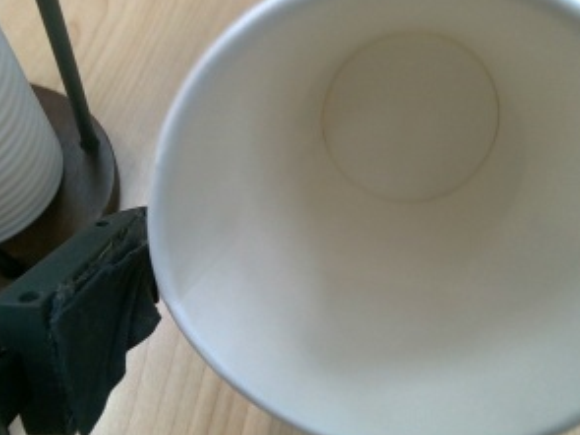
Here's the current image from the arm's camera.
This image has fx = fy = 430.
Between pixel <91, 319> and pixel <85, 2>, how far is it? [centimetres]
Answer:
25.0 cm
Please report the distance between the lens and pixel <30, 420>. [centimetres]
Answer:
6.2 cm
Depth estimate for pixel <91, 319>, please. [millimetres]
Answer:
66 mm
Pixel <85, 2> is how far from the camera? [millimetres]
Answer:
253 mm
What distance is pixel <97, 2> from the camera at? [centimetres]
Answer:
25.4 cm
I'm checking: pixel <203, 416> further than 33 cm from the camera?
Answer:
Nope
